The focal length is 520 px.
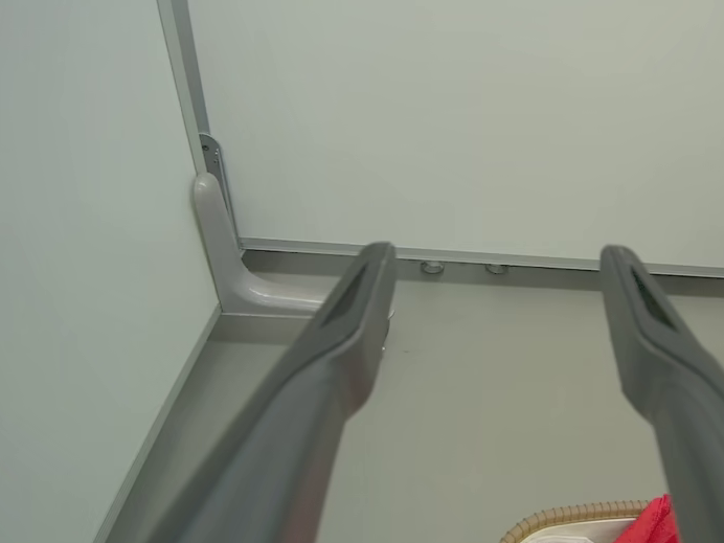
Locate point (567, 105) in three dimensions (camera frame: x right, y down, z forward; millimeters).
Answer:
(253, -209, 585)

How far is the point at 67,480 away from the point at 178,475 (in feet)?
0.623

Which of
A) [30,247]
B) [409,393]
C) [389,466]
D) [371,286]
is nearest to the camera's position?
[371,286]

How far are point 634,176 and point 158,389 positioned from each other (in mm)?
617

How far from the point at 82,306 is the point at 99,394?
0.269ft

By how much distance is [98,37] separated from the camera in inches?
15.75

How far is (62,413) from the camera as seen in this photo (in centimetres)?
41.8

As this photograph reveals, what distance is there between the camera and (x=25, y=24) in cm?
33.3

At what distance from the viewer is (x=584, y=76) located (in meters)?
0.559

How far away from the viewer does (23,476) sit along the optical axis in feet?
1.261

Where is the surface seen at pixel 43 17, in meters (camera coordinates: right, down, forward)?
(-0.196, -0.159, 0.347)

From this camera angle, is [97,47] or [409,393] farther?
[409,393]

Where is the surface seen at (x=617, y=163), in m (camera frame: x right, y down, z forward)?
(0.342, -0.145, 0.623)

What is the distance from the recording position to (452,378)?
67.7 cm

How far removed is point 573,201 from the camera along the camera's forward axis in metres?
0.670

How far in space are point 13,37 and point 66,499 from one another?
321mm

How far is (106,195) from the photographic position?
1.434 feet

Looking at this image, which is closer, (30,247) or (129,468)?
(30,247)

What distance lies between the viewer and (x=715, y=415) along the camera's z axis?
60 millimetres

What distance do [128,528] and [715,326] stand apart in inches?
31.81

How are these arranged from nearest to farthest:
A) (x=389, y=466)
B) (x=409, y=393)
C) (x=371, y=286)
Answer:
(x=371, y=286), (x=389, y=466), (x=409, y=393)

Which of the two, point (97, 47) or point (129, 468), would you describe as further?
point (129, 468)

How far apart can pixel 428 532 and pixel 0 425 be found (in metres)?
0.375
